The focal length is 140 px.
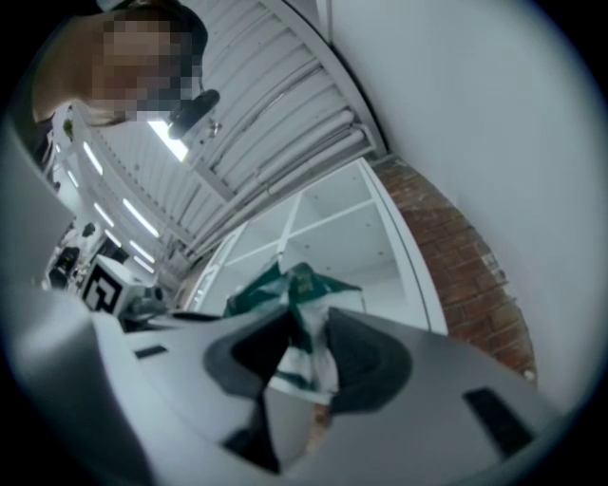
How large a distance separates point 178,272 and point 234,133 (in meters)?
3.89

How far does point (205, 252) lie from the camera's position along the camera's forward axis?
2465mm

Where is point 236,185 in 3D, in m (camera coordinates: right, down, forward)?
(-0.942, -0.714, 1.731)

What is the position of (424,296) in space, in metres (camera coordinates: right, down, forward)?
(0.136, 0.067, 0.133)

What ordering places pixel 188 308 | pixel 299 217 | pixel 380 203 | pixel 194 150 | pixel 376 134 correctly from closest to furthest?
1. pixel 380 203
2. pixel 299 217
3. pixel 188 308
4. pixel 376 134
5. pixel 194 150

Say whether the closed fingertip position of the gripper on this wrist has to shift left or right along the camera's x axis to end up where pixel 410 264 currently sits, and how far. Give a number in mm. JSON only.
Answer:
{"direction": "right", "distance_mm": 148}

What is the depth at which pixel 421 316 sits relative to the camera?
124mm

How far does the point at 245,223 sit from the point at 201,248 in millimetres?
2067

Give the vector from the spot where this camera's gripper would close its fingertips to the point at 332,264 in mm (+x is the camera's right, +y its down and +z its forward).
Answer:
(93, 30, 360)

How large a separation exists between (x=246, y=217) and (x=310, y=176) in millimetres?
915

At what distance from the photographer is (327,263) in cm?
46.7

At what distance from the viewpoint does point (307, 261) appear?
46.0cm

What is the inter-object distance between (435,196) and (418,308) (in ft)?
2.22

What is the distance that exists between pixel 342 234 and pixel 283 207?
41.7 centimetres

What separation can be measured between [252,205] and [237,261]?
1.04m

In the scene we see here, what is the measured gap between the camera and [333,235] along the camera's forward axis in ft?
1.24

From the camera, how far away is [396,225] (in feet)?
0.72

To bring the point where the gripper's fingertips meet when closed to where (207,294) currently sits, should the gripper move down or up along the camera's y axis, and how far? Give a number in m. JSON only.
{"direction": "down", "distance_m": 0.176}

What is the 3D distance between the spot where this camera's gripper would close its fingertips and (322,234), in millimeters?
284

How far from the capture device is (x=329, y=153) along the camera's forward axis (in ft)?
3.21

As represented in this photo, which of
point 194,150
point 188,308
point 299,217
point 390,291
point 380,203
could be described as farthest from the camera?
point 194,150

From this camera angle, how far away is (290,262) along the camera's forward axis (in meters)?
0.39

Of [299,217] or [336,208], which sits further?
[336,208]

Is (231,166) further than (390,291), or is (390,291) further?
(231,166)

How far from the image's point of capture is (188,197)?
1.95 m

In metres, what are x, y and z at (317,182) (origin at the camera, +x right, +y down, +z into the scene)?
(0.045, -0.238, 0.579)

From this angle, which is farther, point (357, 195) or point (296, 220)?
point (357, 195)
